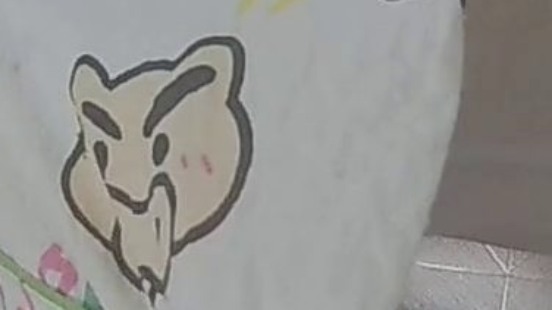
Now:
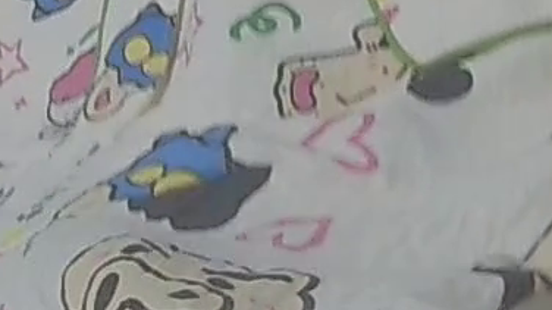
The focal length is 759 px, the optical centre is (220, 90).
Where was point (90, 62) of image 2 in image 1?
out of view
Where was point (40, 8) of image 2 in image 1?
out of view
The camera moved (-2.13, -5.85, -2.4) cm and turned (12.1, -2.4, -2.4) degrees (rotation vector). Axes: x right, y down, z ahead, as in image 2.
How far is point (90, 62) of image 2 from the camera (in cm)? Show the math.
In image 1: out of view, so can't triangulate
Estimated depth ≈ 30.0 cm
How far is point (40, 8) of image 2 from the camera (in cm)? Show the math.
In image 1: out of view, so can't triangulate
Estimated depth ≈ 33.6 cm
